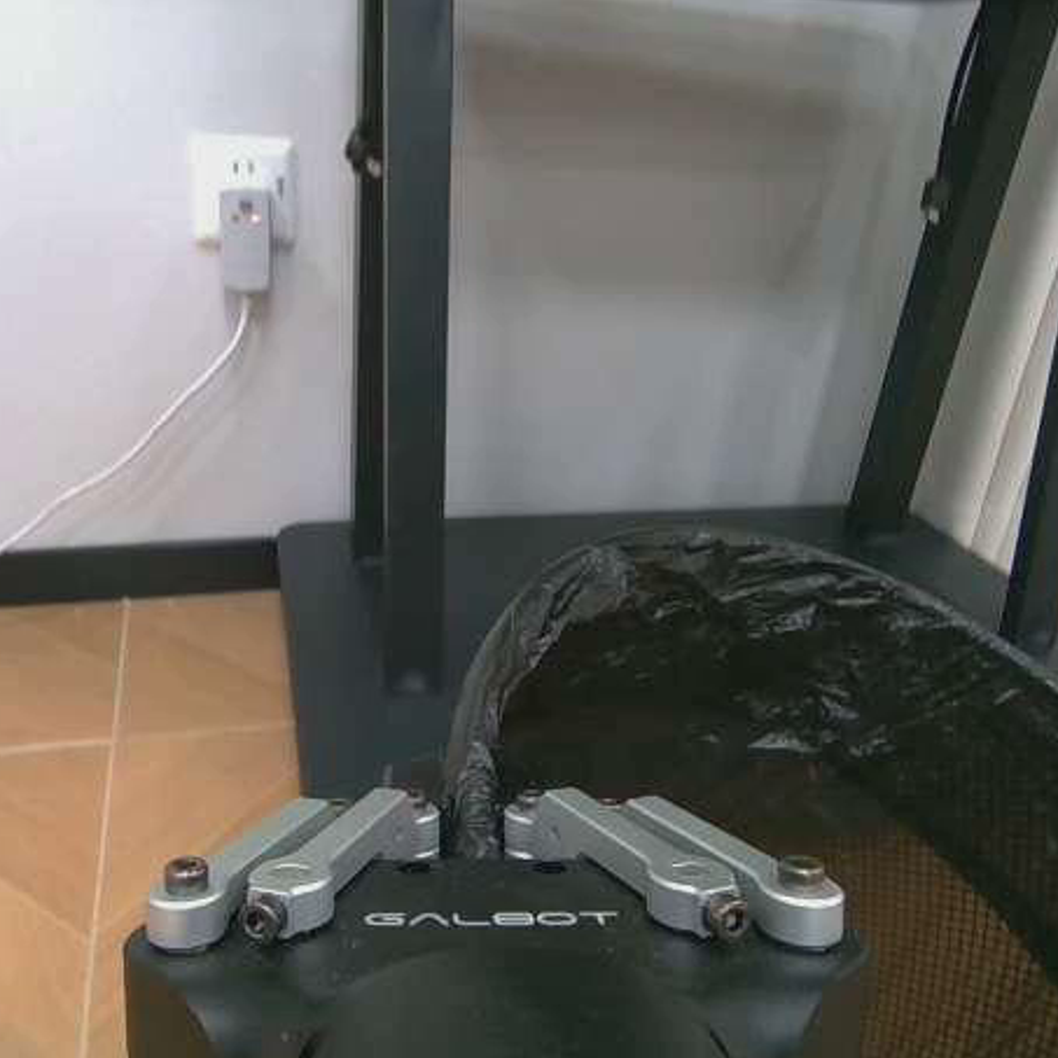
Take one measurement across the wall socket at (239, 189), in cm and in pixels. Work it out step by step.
Real size: about 8.7 cm
Edge pixels: (192, 189), (295, 189)
Size in pixels = 295 - 192 = 103 px
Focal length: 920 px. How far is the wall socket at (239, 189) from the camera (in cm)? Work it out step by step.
Depth = focal length * real size / size in pixels = 920 * 8.7 / 103 = 77.7 cm
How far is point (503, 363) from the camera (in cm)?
91.9
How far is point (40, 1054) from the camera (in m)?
0.504
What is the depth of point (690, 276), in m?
0.918
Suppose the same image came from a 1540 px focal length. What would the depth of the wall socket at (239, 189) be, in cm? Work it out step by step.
Depth = focal length * real size / size in pixels = 1540 * 8.7 / 103 = 130.1 cm
